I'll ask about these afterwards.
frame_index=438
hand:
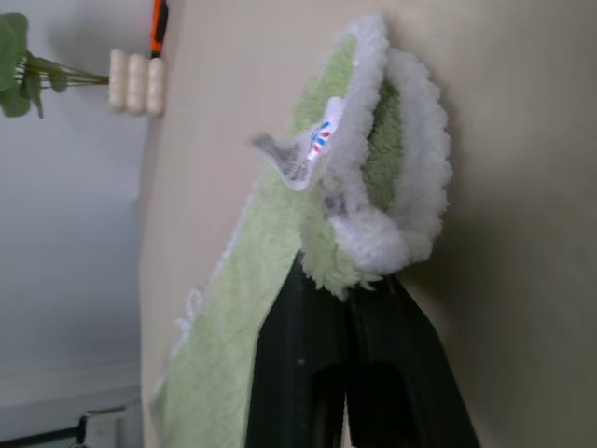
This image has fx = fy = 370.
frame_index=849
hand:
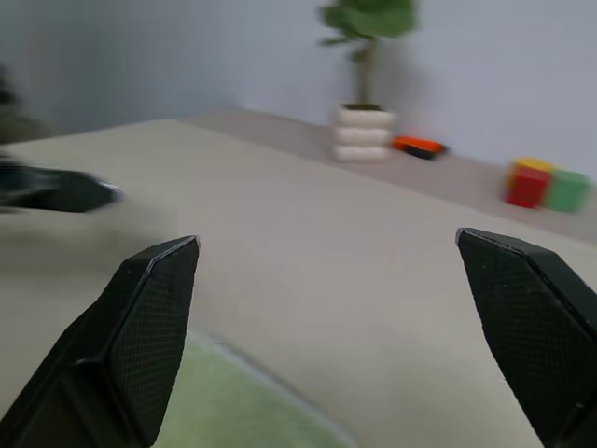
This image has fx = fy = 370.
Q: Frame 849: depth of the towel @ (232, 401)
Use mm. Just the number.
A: 196
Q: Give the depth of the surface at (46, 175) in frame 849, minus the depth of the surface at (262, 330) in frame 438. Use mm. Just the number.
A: 160
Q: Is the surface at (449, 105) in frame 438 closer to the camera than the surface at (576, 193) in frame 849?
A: Yes.
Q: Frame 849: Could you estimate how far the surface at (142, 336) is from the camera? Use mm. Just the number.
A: 66
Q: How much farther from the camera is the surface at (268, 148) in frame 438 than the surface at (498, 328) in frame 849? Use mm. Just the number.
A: 60
